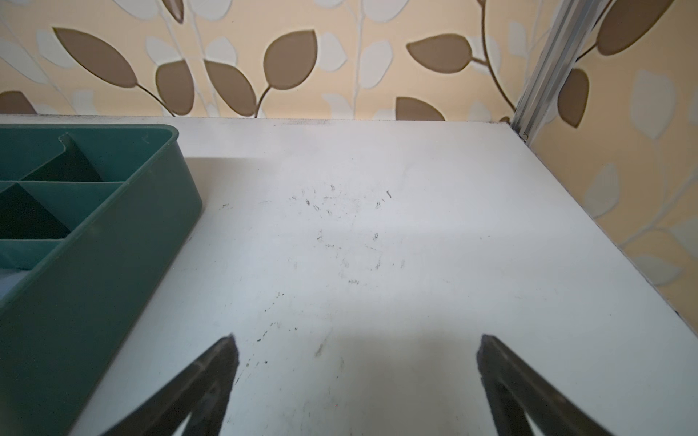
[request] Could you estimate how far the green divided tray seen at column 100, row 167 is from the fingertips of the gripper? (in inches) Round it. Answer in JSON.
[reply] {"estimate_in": 13}
